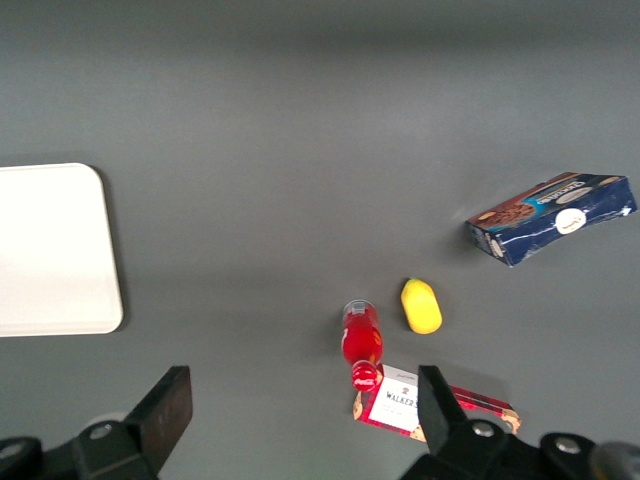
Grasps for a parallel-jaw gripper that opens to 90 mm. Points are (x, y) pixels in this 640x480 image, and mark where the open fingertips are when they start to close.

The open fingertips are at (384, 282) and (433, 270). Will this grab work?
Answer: No

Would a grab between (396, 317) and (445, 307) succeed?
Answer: Yes

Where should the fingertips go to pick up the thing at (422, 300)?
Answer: [[396, 309], [439, 296]]

